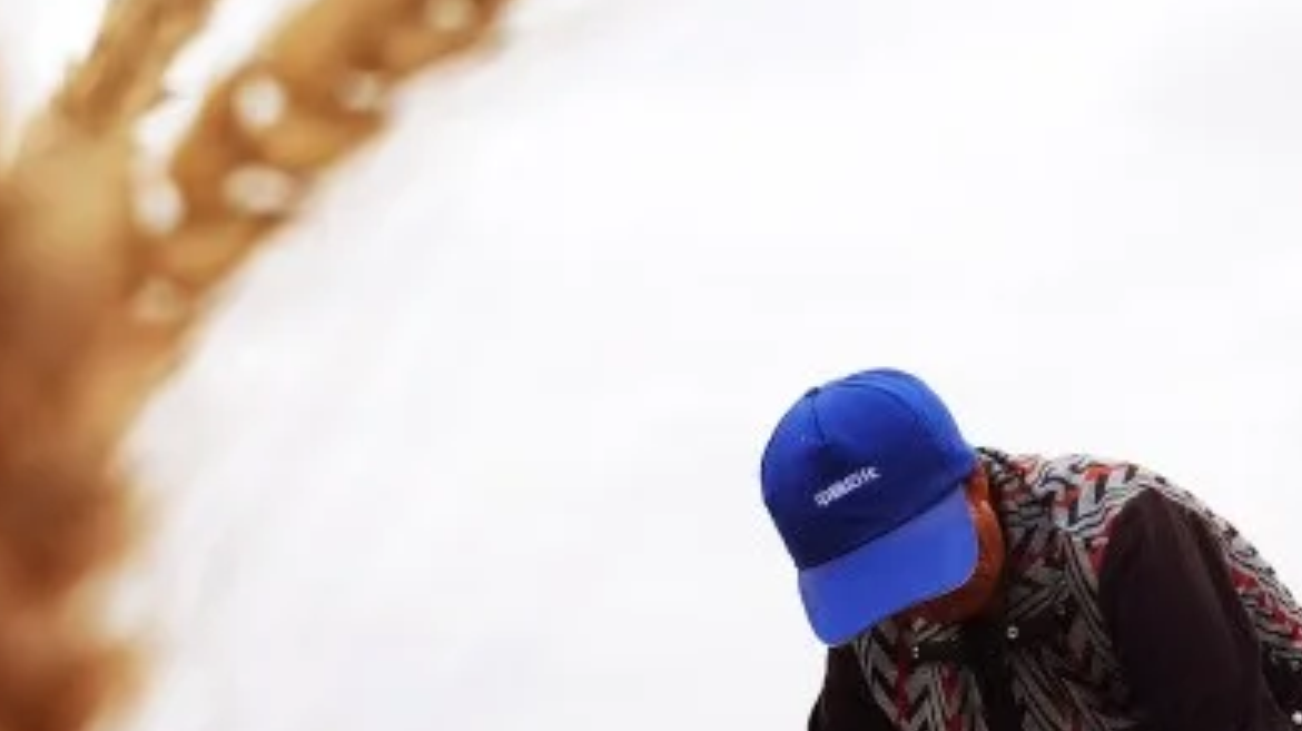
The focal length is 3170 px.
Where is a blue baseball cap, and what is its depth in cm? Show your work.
Pixel: (873, 502)
Edge pixels: (869, 372), (873, 625)
Apparent span = sqrt((873 - 869)**2 + (625 - 372)**2) = 253 px
Actual span ~ 24.9 cm
Depth = focal length * actual span / apparent span = 3170 * 24.9 / 253 = 312.0 cm
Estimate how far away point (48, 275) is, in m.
0.98
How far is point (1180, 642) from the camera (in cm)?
298.3
